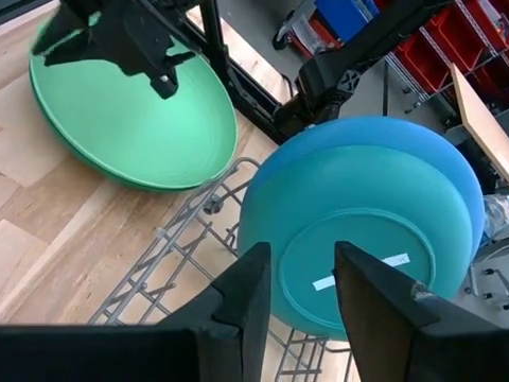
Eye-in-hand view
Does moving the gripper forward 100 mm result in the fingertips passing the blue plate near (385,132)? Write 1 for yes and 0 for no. 0
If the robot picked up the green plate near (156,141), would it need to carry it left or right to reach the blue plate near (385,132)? Right.
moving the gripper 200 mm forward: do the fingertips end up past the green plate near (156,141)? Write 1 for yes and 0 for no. 0
